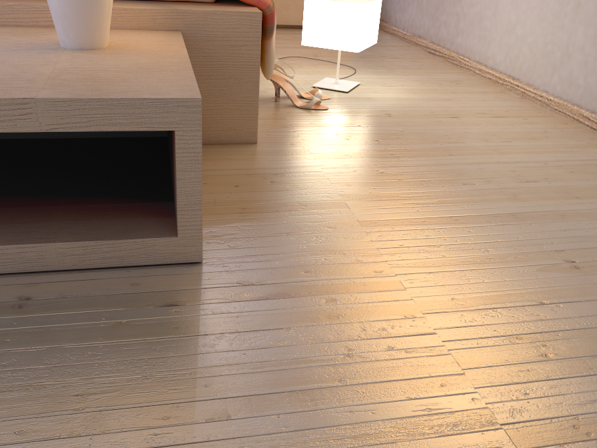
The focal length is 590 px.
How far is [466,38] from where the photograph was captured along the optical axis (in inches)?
111

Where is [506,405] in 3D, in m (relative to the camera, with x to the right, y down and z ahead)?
(0.28, 0.24, 0.80)

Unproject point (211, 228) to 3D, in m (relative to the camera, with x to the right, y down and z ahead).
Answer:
(-0.18, 0.01, 1.20)

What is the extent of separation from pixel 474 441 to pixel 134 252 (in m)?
0.62

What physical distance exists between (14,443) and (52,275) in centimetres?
37

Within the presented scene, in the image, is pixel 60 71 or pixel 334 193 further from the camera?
pixel 334 193

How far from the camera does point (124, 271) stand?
103 cm

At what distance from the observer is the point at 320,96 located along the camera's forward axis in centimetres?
213

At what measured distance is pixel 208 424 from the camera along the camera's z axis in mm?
733

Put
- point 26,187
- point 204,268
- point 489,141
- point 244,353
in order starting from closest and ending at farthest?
point 244,353
point 204,268
point 26,187
point 489,141

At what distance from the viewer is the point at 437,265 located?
112 cm

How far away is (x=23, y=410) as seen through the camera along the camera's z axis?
732mm

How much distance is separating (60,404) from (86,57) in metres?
0.70

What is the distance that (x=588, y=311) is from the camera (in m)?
1.02

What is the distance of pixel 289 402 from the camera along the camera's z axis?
777mm

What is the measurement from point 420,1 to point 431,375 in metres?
2.87

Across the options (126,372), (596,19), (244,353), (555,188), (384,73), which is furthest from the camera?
(384,73)

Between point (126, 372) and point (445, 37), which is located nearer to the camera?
point (126, 372)

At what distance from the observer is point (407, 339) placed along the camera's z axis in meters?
0.91

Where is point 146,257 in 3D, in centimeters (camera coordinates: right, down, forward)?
(-27, 6, 104)

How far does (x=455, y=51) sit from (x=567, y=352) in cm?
230

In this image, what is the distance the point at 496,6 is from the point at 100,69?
2041 mm

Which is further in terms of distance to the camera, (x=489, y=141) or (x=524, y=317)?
(x=489, y=141)
